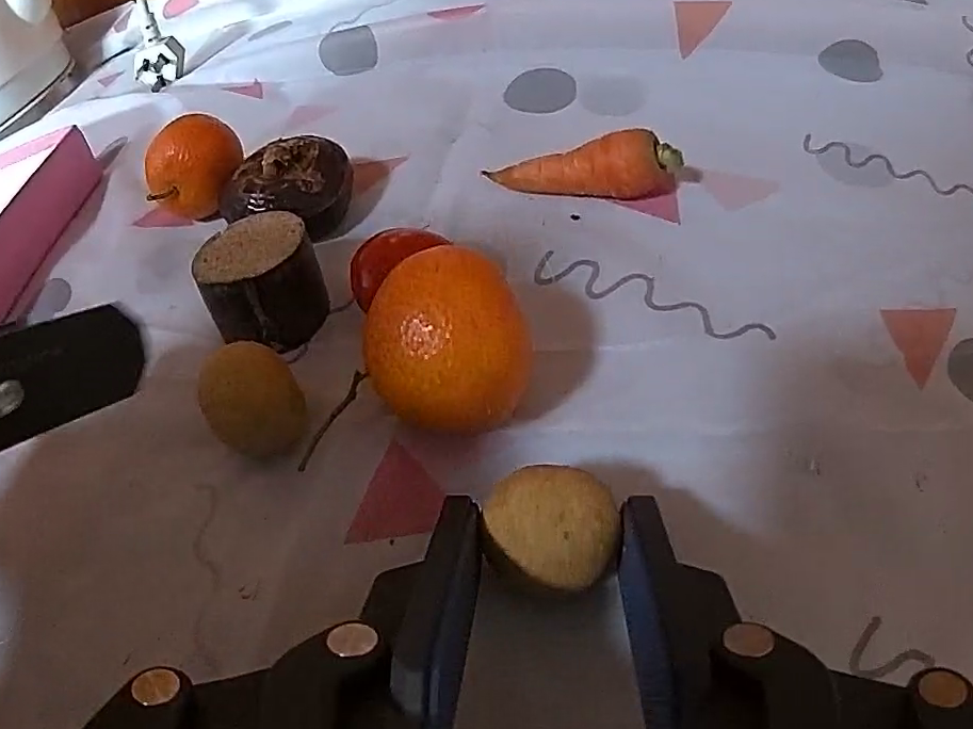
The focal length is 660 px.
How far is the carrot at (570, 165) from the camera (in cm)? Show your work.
Actual span ≈ 5.7 cm
Edges: (505, 165), (682, 165)
Span in the image = 682 − 505 = 177 px
Distance from the camera = focal length × actual span ÷ span in the image = 660 × 5.7 ÷ 177 = 21.3 cm
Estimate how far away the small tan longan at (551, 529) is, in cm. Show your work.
Actual span ≈ 2.3 cm
Edges: (551, 465), (551, 596)
Span in the image = 596 − 465 = 131 px
Distance from the camera = focal length × actual span ÷ span in the image = 660 × 2.3 ÷ 131 = 11.6 cm
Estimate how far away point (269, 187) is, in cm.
19.0
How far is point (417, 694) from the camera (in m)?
0.07
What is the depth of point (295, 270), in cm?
16.0
